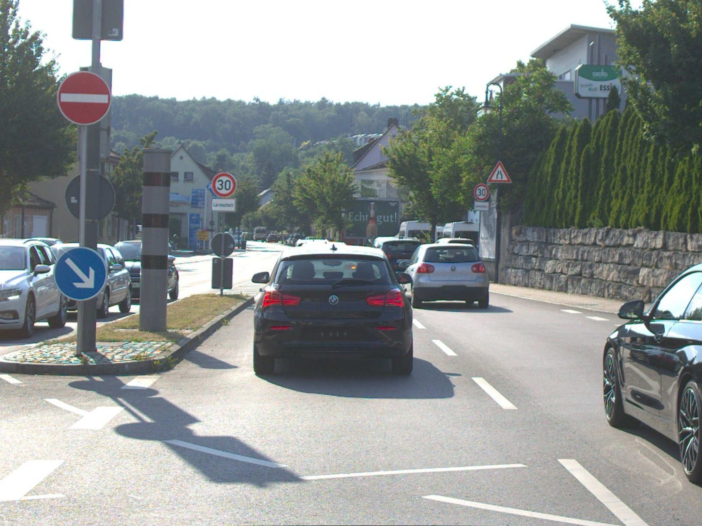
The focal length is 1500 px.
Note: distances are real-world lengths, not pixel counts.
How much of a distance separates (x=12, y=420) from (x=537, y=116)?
1646 inches

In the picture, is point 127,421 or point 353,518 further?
point 127,421

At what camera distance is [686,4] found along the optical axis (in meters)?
30.5

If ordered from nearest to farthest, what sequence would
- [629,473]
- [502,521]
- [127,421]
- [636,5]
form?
[502,521]
[629,473]
[127,421]
[636,5]

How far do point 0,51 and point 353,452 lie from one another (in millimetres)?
50503

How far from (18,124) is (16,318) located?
3760 centimetres

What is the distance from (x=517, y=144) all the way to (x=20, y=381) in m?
38.3

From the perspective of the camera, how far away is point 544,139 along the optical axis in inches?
2059

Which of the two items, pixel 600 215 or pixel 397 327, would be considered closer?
pixel 397 327

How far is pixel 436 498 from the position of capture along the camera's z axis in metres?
9.03

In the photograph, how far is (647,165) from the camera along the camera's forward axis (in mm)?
39560

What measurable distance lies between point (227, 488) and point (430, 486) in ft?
4.10

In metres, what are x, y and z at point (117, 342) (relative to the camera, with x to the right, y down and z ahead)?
(-3.01, 1.01, 19.37)

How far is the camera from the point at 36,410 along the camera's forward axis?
42.8ft

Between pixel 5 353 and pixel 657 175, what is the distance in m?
23.7

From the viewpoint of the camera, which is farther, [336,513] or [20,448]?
[20,448]

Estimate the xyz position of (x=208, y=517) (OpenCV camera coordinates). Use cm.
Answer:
(-78, 139, 824)

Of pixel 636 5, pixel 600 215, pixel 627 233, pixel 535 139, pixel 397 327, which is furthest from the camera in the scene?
pixel 535 139

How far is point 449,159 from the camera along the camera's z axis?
192 feet

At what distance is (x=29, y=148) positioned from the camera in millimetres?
58111

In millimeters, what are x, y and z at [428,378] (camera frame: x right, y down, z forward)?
(852, 1250, 16462)

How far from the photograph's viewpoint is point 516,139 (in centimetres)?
5226

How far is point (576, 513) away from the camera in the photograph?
8.45 m
